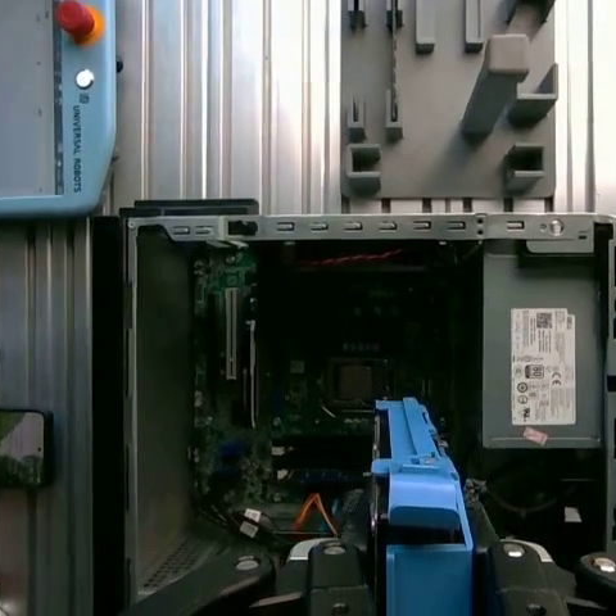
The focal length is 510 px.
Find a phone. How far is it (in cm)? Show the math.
Position in the image: (13, 454)
Opposite edges: (12, 408), (12, 487)
Span in the image = 487 - 408 = 79 px
Physical span ≈ 7.7 cm
Depth = focal length * physical span / span in the image = 510 * 7.7 / 79 = 49.7 cm
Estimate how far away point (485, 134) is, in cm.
48.8
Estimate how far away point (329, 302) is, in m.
0.480
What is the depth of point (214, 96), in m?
0.502
